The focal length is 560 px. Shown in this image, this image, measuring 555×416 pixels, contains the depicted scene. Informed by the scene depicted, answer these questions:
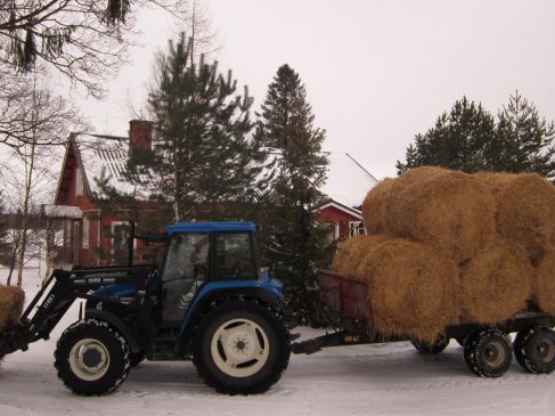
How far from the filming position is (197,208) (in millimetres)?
11487

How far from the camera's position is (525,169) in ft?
72.0

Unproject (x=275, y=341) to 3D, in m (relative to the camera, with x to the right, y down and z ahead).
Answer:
(-0.03, 1.54, 6.57)

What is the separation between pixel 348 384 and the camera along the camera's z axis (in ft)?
22.8

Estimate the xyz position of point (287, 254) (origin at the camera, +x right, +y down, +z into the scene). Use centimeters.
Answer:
(19, 89, 1080)

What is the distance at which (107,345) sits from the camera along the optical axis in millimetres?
6291

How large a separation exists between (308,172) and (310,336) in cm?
308

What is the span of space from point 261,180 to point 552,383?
6.67m

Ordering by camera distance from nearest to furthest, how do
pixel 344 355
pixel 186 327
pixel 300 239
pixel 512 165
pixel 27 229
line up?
pixel 186 327
pixel 344 355
pixel 300 239
pixel 27 229
pixel 512 165

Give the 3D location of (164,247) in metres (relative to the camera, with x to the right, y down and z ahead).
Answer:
(-1.38, 0.49, 6.84)

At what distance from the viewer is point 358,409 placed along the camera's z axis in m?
5.97

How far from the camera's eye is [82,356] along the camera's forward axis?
6.29m

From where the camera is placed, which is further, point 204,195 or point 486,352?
point 204,195

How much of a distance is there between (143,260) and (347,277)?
17.7 ft

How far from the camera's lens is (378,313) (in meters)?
6.69

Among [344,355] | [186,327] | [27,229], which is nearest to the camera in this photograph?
[186,327]

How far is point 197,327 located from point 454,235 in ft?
10.7

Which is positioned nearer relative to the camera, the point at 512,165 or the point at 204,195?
the point at 204,195

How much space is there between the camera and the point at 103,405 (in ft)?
19.5

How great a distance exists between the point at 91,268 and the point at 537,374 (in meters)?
5.90

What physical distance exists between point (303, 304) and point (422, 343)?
2.95 metres

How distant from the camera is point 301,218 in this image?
1087 cm

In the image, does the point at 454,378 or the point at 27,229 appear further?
the point at 27,229
